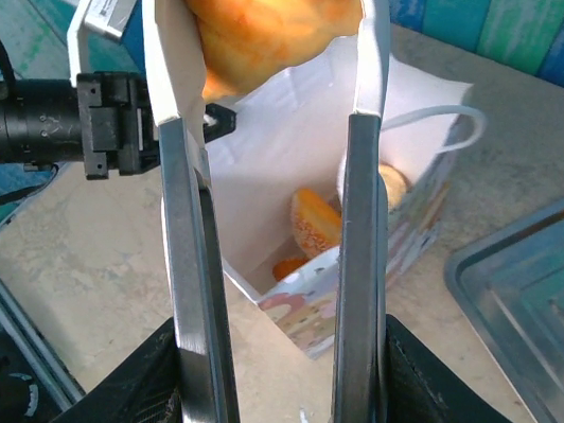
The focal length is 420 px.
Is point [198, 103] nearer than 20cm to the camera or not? yes
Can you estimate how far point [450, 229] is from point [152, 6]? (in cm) About 48.0cm.
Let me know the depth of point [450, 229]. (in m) Close to 0.513m.
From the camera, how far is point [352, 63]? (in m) Somewhere near 0.340m.
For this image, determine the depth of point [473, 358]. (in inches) Depth: 17.6in.
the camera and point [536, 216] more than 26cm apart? yes
